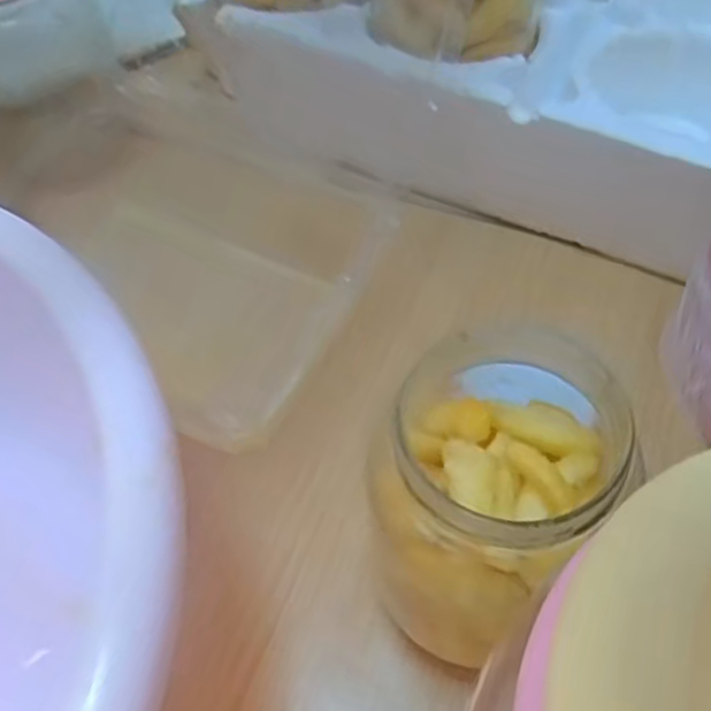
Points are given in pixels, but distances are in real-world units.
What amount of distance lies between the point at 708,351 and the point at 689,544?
0.293ft

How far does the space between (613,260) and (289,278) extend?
0.16 meters

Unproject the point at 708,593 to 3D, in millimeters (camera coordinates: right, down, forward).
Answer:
(49, 33, 114)

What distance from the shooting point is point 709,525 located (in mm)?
121

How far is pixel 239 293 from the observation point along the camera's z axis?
426 mm

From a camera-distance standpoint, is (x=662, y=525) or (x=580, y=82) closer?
(x=662, y=525)

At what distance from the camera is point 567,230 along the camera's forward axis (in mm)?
419

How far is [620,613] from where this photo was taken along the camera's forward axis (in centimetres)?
11.5

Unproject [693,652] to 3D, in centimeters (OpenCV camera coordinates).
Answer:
(4.5, 3.9, 11.0)

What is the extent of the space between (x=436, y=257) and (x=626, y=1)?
174 mm

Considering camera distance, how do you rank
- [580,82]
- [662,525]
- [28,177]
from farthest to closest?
[28,177] → [580,82] → [662,525]

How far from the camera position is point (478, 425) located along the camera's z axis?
0.27 m

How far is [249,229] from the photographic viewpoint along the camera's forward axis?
1.409ft

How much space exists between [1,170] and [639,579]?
16.44 inches

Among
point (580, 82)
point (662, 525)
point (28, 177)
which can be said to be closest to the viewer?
point (662, 525)

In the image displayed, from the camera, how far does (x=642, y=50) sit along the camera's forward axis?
41.5 cm

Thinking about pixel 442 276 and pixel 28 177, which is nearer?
pixel 442 276

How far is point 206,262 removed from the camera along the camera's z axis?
42.9 centimetres

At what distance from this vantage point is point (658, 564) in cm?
11.7

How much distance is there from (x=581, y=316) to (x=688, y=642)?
0.30 m

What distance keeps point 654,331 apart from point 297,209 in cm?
18.4

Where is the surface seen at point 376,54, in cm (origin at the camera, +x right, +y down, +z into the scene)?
(1.1, -14.5, 40.3)
